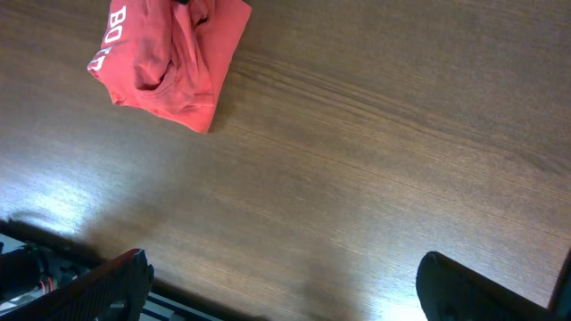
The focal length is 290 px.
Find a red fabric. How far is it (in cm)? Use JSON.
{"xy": [159, 63], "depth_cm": 36.5}
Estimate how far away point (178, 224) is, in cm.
42.0
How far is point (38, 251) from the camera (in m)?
0.416
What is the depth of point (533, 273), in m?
0.364
